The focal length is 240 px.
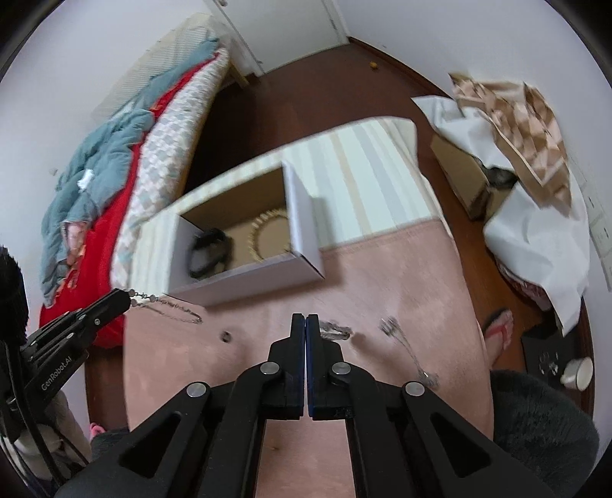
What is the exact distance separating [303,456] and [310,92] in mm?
1664

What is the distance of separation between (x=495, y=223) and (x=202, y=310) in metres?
0.704

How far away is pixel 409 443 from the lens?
4.9 centimetres

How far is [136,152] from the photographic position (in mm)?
611

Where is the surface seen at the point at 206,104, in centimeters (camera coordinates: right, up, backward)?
(-46.4, 73.8, -86.9)

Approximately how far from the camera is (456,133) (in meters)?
0.501

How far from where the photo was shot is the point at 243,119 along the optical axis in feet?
4.563

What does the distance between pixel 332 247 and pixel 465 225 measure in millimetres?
609

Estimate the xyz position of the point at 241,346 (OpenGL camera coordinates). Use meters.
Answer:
(-0.076, -0.104, -0.265)

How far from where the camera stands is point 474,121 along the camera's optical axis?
0.466 m

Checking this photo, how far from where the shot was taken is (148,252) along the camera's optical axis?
0.423m

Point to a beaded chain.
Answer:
(164, 303)

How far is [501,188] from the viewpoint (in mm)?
433

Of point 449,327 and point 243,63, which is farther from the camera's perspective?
point 243,63

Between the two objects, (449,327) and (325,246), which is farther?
(325,246)

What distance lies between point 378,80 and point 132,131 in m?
1.332

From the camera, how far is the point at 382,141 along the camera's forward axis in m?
0.302

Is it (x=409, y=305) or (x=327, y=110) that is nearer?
(x=409, y=305)
